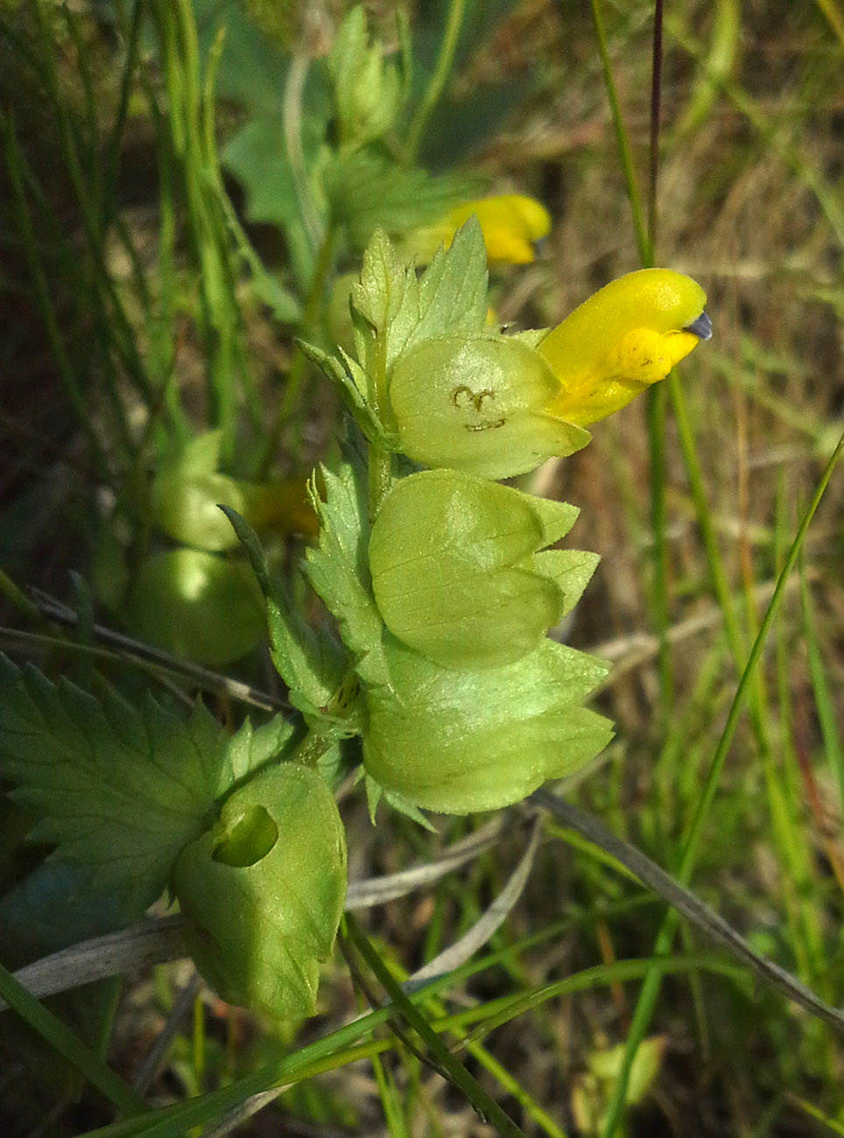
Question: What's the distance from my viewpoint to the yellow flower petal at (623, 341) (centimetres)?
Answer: Approx. 8.4 centimetres.

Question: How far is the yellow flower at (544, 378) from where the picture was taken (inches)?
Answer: Approx. 3.2 inches.

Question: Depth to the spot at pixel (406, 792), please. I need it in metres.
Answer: Approx. 0.086 metres.

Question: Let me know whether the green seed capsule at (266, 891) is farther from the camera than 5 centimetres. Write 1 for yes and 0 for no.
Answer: 1

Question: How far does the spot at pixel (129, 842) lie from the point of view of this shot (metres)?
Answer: Approx. 0.089 metres.

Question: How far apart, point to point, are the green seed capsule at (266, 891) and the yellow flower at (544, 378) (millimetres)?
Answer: Approx. 36 millimetres.

